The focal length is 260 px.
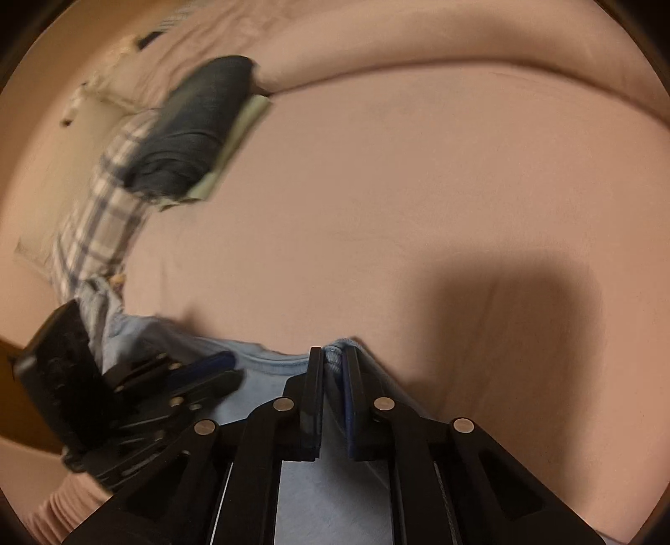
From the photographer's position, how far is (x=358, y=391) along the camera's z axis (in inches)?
3.29

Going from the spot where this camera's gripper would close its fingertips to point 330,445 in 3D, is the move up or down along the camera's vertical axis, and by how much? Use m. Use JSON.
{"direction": "down", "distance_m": 0.034}

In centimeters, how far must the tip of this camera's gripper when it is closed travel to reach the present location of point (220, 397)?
7.4

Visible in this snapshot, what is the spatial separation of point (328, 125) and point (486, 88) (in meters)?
0.13

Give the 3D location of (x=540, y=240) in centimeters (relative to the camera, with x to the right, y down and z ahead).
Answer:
(8.6, -1.9, 8.5)

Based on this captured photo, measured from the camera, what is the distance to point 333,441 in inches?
3.95

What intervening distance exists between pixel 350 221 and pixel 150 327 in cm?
16.2

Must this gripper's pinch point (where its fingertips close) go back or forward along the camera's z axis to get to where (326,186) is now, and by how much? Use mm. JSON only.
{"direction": "forward", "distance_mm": 31}

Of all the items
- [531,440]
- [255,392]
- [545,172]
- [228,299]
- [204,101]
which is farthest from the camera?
[204,101]

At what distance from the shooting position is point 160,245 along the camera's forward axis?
30.2 centimetres

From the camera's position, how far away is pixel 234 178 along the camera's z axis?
0.786ft

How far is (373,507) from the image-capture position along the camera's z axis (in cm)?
8.1

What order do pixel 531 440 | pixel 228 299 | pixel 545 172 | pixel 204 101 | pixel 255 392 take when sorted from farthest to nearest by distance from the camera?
pixel 204 101 → pixel 228 299 → pixel 255 392 → pixel 545 172 → pixel 531 440

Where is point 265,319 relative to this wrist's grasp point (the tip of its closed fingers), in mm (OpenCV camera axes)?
(-43, -18, 18)

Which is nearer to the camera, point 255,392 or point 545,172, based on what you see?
point 545,172

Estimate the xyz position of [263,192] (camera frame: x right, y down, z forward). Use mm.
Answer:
(-60, -77, 198)

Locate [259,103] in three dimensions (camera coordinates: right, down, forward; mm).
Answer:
(-101, -240, 270)

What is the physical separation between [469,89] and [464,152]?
6.7 cm

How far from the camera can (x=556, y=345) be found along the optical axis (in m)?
0.07

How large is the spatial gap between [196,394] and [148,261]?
0.972 feet

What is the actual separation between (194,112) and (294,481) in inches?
14.77

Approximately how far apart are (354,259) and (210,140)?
0.26 metres

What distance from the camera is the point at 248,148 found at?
0.831ft

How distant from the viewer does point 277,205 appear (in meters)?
0.18

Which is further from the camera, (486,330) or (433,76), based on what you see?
(433,76)

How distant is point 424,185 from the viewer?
0.403 ft

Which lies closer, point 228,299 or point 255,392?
point 255,392
